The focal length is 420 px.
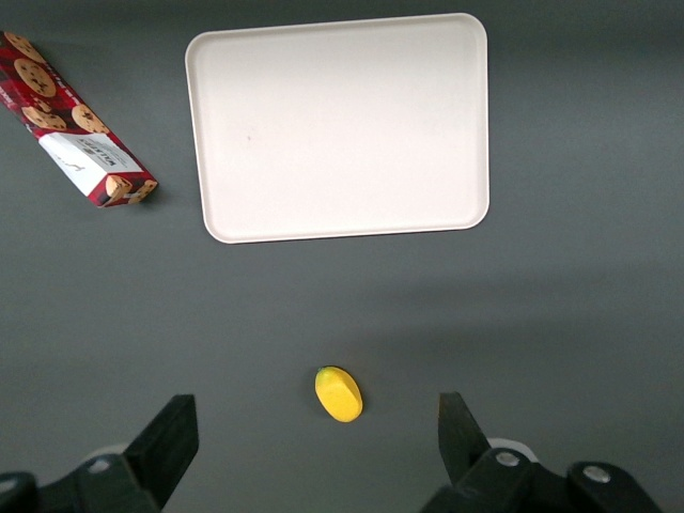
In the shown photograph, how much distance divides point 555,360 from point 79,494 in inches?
24.44

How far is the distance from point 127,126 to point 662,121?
69.1 centimetres

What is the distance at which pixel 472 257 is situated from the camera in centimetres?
56.5

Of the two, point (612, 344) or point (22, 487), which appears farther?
point (612, 344)

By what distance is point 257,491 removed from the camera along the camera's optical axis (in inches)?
25.13

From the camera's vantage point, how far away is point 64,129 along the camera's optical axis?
1.596 feet

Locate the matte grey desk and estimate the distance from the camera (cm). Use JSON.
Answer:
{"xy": [556, 321], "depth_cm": 58.0}

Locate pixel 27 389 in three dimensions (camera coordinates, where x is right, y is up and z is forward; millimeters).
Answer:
(-472, -190, 613)

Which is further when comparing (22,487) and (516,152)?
(516,152)

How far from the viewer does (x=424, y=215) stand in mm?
556

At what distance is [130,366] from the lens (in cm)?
60.3

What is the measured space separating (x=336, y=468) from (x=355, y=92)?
21.31 inches

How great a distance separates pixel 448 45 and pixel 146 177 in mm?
419

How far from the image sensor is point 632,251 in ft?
1.83

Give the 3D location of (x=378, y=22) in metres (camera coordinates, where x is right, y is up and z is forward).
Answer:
(0.042, 0.298, 0.513)

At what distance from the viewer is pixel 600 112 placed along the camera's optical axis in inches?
20.73

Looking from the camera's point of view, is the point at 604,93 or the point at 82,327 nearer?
the point at 604,93

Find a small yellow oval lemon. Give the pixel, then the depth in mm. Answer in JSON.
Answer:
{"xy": [339, 393], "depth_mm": 558}

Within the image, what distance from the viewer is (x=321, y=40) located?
51.8cm
